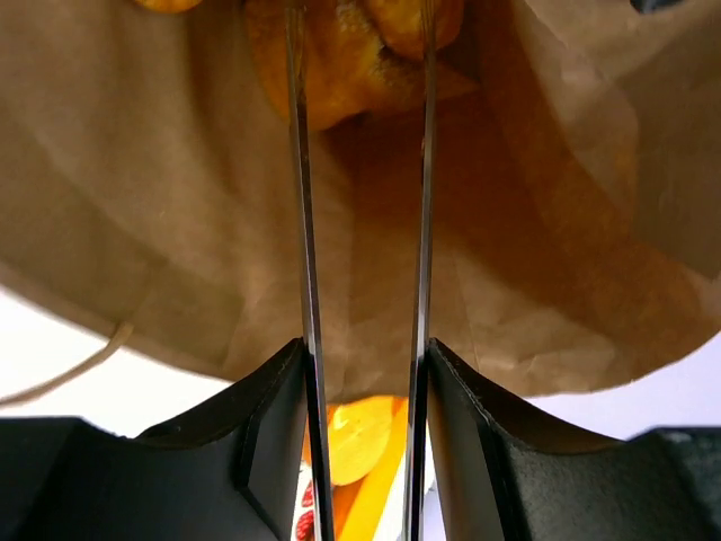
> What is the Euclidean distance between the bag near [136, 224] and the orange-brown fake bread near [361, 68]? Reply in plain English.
That's roughly 5.6 inches.
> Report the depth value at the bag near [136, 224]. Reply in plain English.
It's about 6.6 inches away.
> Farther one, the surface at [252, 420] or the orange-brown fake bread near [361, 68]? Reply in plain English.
The orange-brown fake bread near [361, 68] is the farther one.
